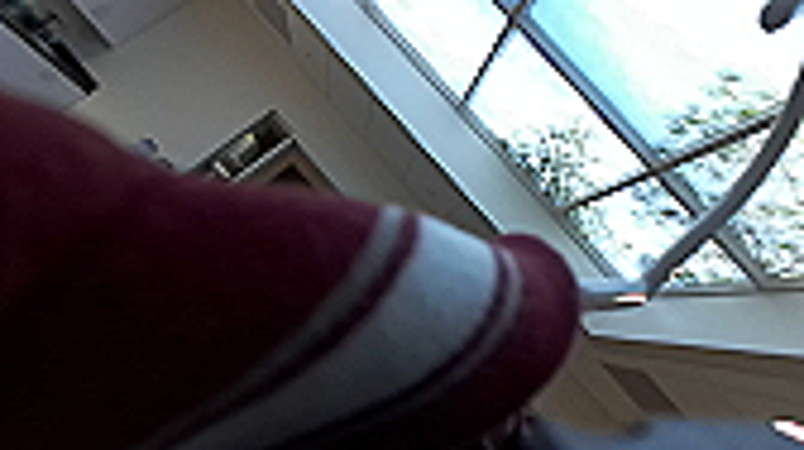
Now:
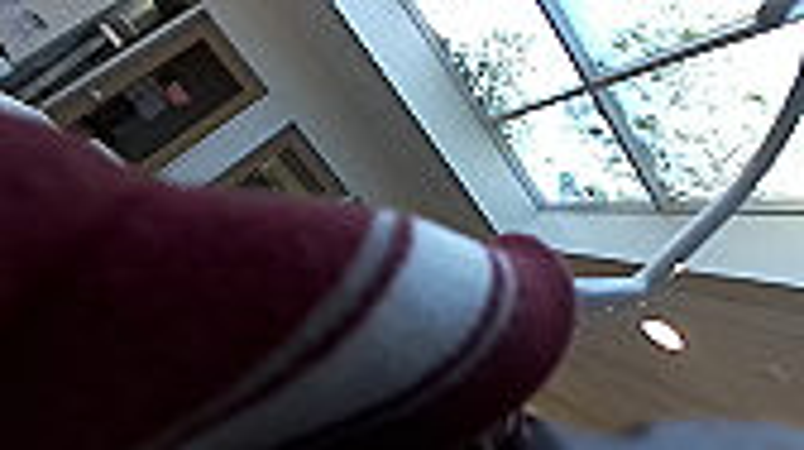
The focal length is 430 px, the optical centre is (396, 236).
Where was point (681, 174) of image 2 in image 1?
[777, 250]
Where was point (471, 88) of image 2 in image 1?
[536, 183]
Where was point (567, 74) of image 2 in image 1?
[629, 161]
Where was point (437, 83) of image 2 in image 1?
[502, 181]
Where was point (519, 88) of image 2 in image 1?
[583, 178]
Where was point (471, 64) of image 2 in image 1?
[533, 161]
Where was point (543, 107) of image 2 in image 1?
[611, 193]
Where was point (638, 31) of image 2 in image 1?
[694, 116]
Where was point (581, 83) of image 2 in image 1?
[644, 169]
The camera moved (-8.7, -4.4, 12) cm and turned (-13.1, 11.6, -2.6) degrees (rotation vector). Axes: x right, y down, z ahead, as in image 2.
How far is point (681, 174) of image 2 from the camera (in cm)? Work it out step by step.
Match in image 1: (777, 250)
Lens distortion: small
With the camera's turn undone = (777, 250) rotated by (13.1, -11.6, 2.6) degrees = (649, 169)
Shift in x = 649 - 681 = -32 px
Pixels from centre = 649 - 396 = 253 px
Depth = (focal length · move right - pixels from centre · move ahead) / shift = (430 · (-8.7) - 253 · 12) / (-32) = (-3741 - 3036) / (-32) = -6777 / (-32) = 211.8 cm
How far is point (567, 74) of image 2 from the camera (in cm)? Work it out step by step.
Match in image 1: (629, 161)
Lens distortion: small
With the camera's turn undone = (629, 161) rotated by (13.1, -11.6, 2.6) degrees = (542, 74)
Shift in x = 542 - 567 = -25 px
Pixels from centre = 542 - 396 = 146 px
Depth = (focal length · move right - pixels from centre · move ahead) / shift = (430 · (-8.7) - 146 · 12) / (-25) = (-3741 - 1752) / (-25) = -5493 / (-25) = 219.7 cm
